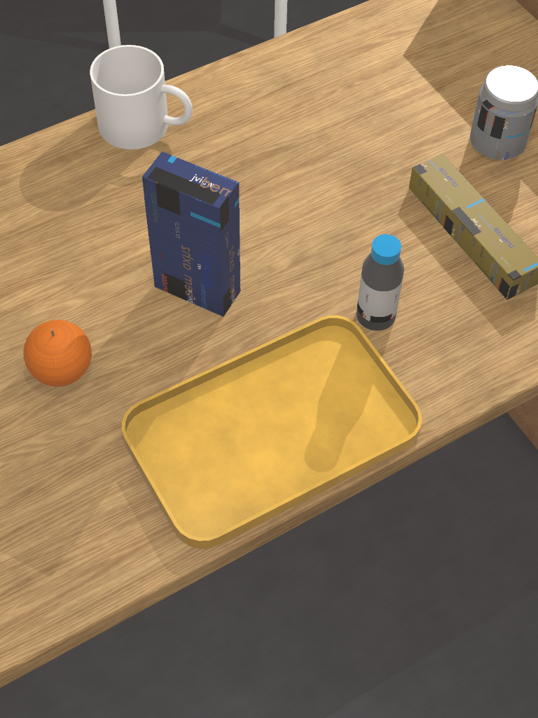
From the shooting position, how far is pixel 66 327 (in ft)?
3.906

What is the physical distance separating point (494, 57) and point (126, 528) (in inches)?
31.81

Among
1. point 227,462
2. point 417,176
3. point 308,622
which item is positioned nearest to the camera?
point 227,462

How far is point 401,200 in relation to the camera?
1.374 m

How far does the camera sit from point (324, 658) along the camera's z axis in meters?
1.867

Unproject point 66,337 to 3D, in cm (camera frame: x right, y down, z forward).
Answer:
(-20.8, -2.2, 118.1)

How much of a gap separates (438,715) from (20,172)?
106.1 cm

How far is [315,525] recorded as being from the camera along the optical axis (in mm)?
1997

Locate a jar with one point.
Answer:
[504, 112]

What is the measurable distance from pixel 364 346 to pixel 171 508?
0.279 m

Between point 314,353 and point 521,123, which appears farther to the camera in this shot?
point 521,123

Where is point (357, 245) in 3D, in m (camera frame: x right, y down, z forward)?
(0.103, -0.132, 1.335)

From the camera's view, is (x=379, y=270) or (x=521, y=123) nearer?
(x=379, y=270)

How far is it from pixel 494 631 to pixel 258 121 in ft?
3.126

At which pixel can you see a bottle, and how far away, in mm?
(380, 284), 1199 mm

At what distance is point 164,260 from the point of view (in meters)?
1.245

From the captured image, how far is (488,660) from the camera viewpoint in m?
1.868

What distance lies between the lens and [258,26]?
270.9 centimetres

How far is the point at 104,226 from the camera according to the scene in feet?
4.415
